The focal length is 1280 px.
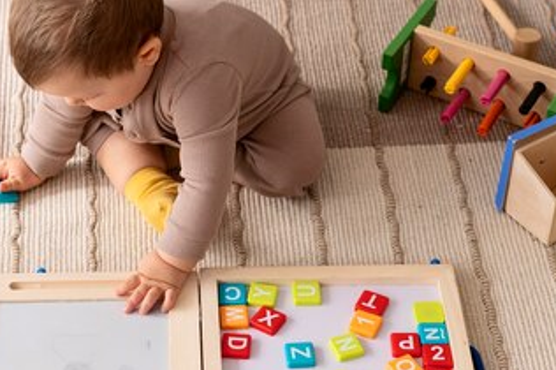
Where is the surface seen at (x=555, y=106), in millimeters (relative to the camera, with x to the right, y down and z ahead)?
(314, -88, 1488)

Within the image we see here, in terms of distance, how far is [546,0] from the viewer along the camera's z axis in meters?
1.76

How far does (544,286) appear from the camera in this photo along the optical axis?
4.62ft

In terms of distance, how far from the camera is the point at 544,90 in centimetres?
153

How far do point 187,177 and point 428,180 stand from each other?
13.6 inches

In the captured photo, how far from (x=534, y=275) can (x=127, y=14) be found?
555mm

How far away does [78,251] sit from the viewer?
1408mm

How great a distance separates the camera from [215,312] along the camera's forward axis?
1.32m

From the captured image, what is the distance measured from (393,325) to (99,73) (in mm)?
415

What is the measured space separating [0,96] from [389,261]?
532 millimetres

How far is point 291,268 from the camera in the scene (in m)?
1.37

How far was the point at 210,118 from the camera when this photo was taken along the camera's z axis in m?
1.26

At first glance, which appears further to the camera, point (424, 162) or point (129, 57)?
point (424, 162)

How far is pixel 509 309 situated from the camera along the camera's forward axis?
4.54 ft

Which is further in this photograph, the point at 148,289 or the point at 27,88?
the point at 27,88

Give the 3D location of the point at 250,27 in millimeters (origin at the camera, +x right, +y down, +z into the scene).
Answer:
(-28, -161, 1323)

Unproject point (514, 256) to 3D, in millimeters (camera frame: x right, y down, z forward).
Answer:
(261, 79, 1435)

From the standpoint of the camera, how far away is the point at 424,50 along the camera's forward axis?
1.58 meters

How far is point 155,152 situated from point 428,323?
14.4 inches

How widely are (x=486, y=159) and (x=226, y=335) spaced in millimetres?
424

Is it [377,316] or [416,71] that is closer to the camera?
[377,316]
